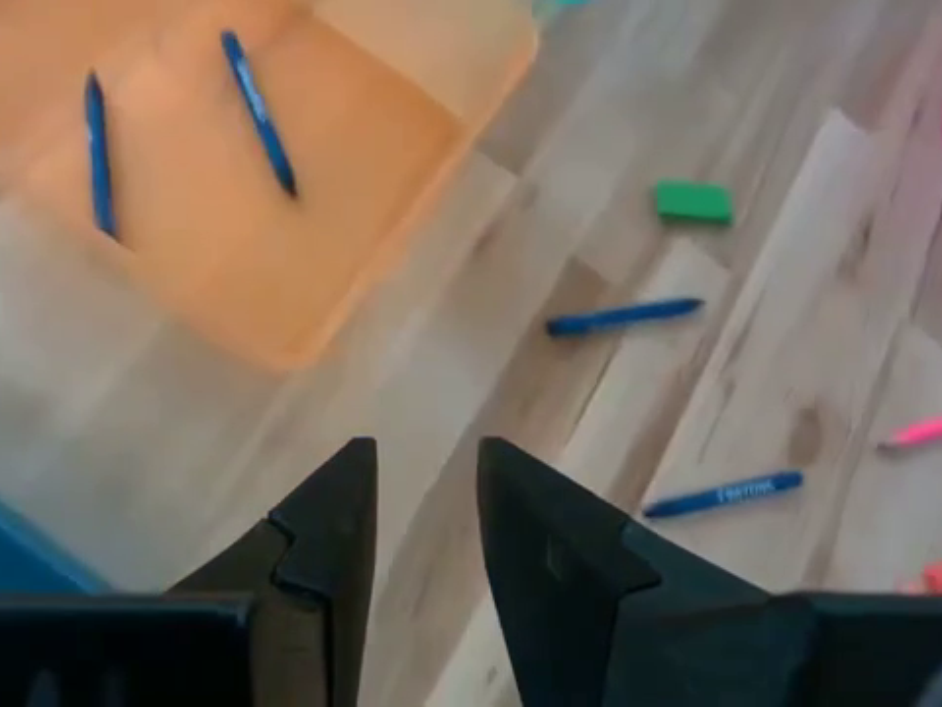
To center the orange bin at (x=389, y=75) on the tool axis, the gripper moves 0.6 cm left and 8.1 cm up.
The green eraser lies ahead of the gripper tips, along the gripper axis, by 25.1 cm.
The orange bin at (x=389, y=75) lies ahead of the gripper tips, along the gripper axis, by 25.8 cm.
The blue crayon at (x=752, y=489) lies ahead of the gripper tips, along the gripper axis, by 16.8 cm.
